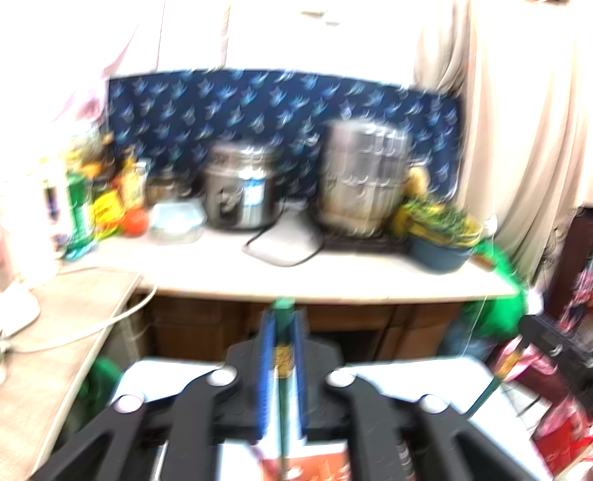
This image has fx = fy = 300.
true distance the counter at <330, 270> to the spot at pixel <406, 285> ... 20 cm
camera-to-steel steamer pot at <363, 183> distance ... 78 cm
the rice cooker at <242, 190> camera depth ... 84 cm
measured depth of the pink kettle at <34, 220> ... 44 cm
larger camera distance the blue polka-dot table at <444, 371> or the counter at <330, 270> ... The counter
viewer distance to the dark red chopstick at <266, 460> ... 21 cm
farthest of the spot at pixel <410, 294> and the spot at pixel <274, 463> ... The spot at pixel <410, 294>
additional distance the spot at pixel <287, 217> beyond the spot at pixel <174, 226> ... 31 cm
